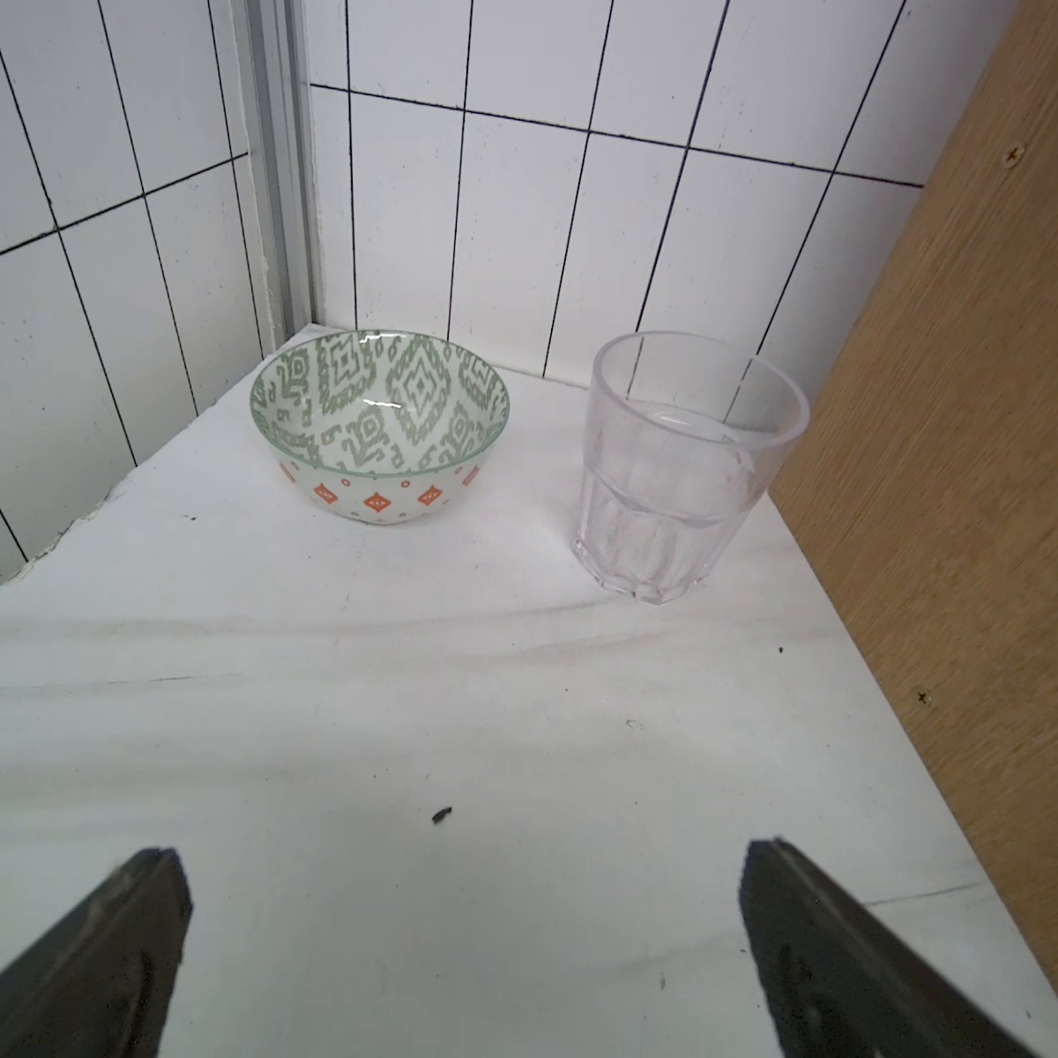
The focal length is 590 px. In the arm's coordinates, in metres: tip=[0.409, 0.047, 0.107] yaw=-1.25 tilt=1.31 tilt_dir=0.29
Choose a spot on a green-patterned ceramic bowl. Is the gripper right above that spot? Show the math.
Green-patterned ceramic bowl: pixel (383, 403)
Where the gripper would land: (408, 1015)
Offset right in the image ~ -0.024 m
Offset up in the image ~ 0.246 m
Image right, in the arm's axes = (cos(yaw), sin(yaw)) = (cos(-1.25), sin(-1.25)) = (0.315, -0.949)
Image up, in the arm's axes = (-sin(yaw), cos(yaw)) = (0.949, 0.315)
Move = offset right * image right + offset up * image up = -0.024 * (0.315, -0.949) + 0.246 * (0.949, 0.315) = (0.226, 0.100) m
Goal = tip + move = (0.409, 0.047) + (0.226, 0.100) = (0.635, 0.147) m
Length of the move = sqrt(0.226**2 + 0.100**2) = 0.247 m
Lined up (within 0.02 m)? 0.247 >= 0.02, so no
